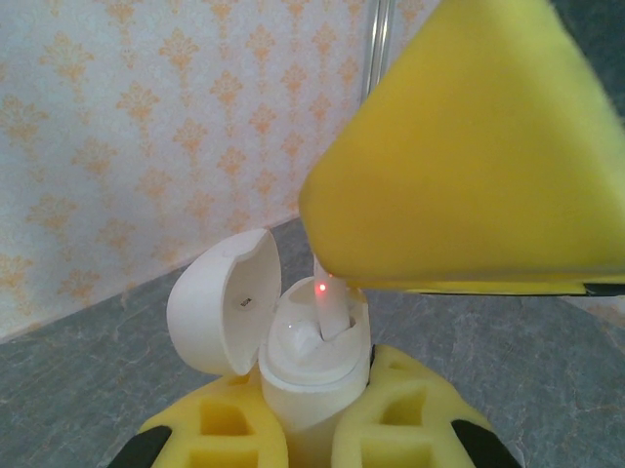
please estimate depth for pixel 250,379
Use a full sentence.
From the viewpoint of this photo, pixel 250,379 is 3.0 in away.
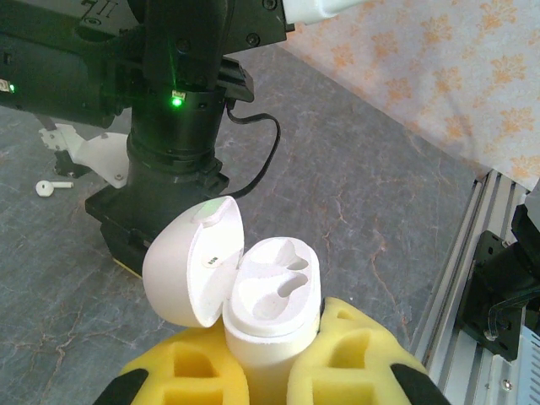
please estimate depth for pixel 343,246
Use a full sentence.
From the viewpoint of this photo, pixel 343,246 is 16.2 in away.
